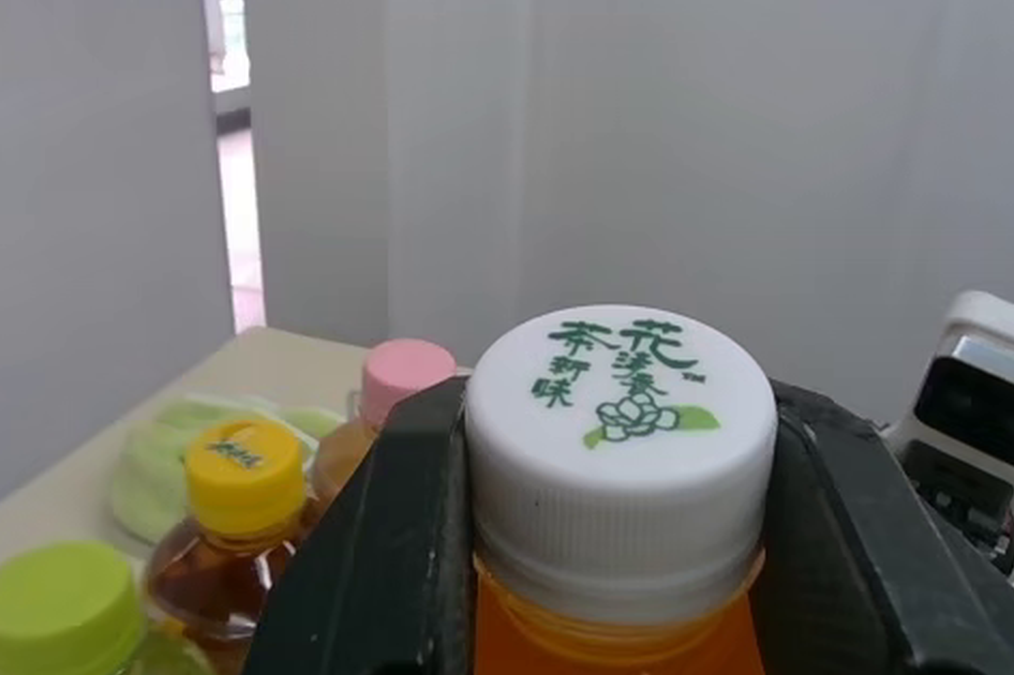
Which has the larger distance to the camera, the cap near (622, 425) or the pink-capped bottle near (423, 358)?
the pink-capped bottle

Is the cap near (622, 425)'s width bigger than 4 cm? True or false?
false

